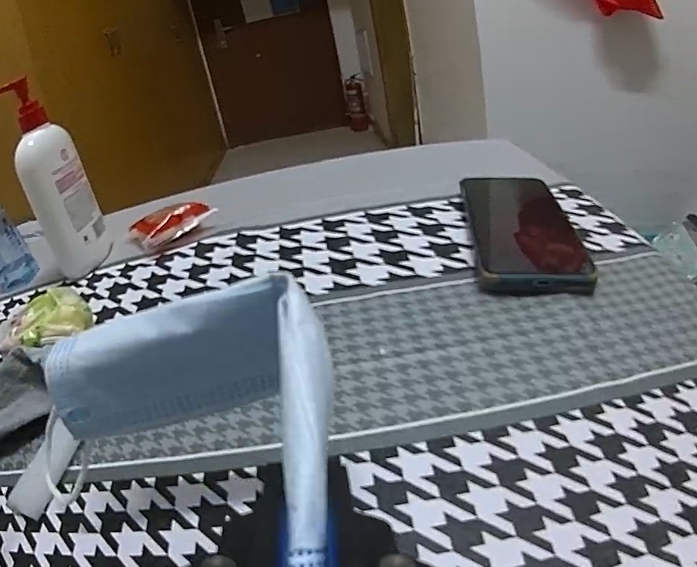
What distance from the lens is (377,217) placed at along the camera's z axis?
376 millimetres

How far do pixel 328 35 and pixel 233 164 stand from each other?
4.419 ft

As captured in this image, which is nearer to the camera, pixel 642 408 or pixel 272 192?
pixel 642 408

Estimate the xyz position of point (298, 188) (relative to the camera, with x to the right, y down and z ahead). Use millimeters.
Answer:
(-49, -97, 462)

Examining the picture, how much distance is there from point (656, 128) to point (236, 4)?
319.4 cm

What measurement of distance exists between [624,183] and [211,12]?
3277mm

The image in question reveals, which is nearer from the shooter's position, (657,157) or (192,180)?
(657,157)

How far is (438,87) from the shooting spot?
5.332 feet

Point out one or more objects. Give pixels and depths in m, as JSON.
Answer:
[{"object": "tabletop", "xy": [568, 418], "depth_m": 0.184}]

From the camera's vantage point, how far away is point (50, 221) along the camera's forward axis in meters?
0.348

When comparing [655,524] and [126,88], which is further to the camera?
[126,88]

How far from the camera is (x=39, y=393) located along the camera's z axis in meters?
0.244

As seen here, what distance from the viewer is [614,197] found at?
137.9 cm

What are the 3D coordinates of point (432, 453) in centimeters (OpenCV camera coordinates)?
(3.6, 6.9, 18.0)

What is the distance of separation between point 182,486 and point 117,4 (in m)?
2.391

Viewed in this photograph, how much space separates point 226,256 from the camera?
1.172 feet

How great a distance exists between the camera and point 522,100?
1.212 meters

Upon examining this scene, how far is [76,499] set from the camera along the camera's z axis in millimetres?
175
